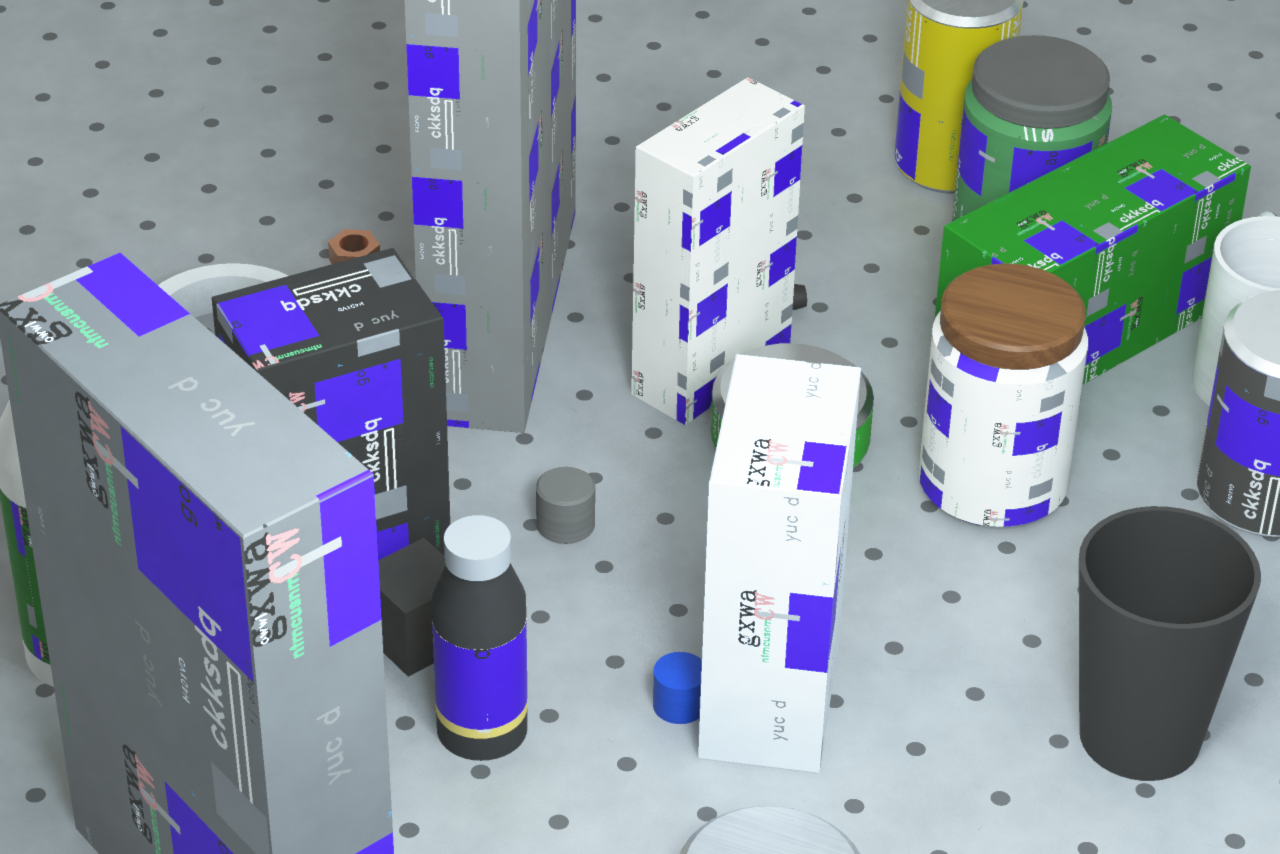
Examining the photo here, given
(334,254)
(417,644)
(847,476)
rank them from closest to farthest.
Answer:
(847,476) < (417,644) < (334,254)

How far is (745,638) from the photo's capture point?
4.479 feet

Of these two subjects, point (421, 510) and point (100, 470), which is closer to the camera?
point (100, 470)

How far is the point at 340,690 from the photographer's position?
116.5cm

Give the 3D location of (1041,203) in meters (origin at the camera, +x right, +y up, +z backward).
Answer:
(0.215, 0.119, -1.605)

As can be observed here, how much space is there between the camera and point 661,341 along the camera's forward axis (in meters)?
1.59

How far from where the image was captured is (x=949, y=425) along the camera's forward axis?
151.5 cm

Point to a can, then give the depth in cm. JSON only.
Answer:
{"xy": [943, 81], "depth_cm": 172.4}

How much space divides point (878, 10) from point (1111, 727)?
26.64 inches

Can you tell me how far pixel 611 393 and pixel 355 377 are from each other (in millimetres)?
258

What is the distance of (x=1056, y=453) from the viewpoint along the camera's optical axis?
4.994 ft

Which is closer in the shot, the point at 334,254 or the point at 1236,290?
the point at 1236,290

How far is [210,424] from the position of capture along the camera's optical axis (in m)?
1.13

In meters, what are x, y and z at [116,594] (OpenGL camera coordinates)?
(-0.211, -0.067, -1.210)

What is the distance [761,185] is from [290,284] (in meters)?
0.27

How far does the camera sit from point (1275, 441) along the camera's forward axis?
4.930 ft

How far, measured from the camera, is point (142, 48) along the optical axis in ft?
6.18

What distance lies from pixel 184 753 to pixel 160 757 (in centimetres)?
2.9

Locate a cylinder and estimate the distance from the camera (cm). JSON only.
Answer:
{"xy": [677, 687], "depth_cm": 142.3}
